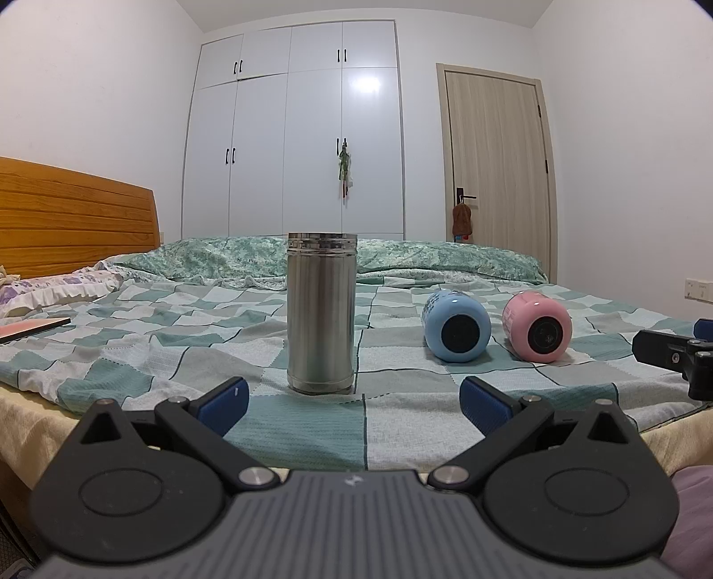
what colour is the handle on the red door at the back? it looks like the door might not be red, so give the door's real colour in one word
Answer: beige
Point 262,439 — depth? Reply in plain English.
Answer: 0.196 meters, roughly.
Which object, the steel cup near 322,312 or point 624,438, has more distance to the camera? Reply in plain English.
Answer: The steel cup near 322,312 is further away.
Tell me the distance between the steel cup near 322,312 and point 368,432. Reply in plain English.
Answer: approx 0.109 meters
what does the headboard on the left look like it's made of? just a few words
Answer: looks like wood
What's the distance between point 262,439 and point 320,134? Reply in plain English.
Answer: They're about 2.386 meters apart.
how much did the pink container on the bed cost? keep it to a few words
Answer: can't tell from the photo
